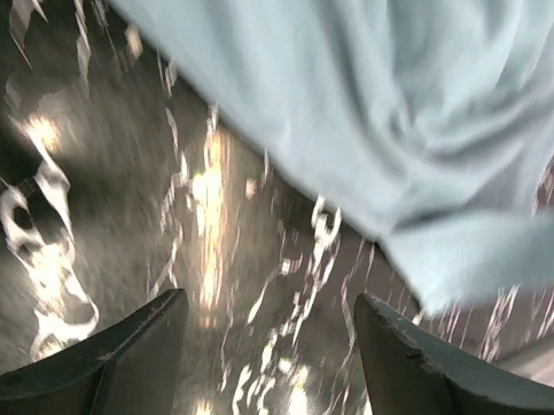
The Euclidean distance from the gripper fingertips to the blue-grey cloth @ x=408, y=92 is 19.7 centimetres.
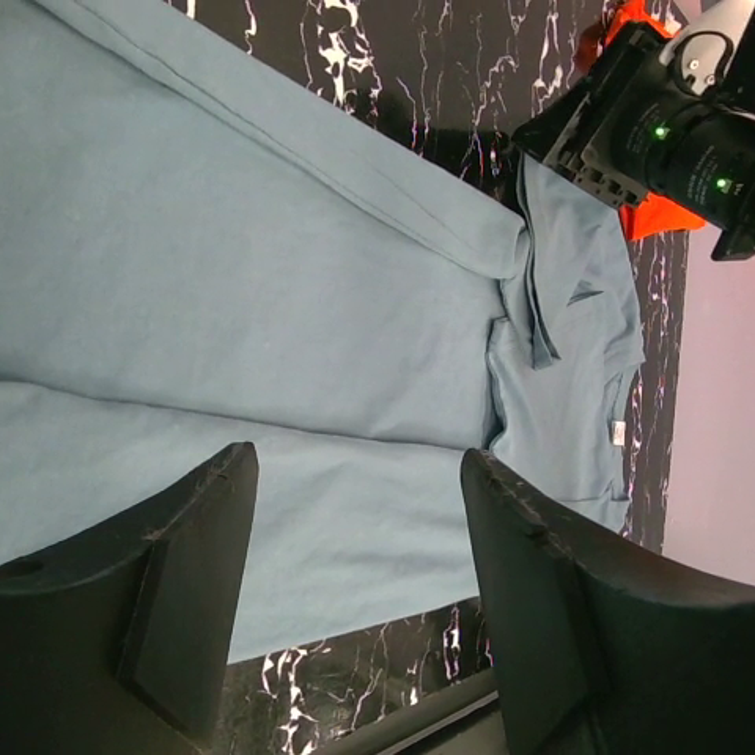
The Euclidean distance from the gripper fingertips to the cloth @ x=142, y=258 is 18.7 centimetres.
